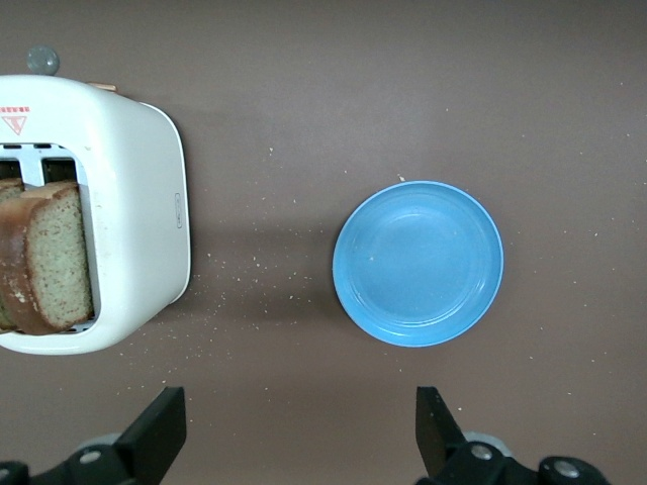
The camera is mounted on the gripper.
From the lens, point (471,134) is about forty-five centimetres away.
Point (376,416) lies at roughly fifty-two centimetres from the camera.
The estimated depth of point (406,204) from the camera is forty-five centimetres.
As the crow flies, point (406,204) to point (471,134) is eleven centimetres.
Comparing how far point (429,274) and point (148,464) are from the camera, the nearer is point (148,464).
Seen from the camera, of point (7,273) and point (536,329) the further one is point (536,329).
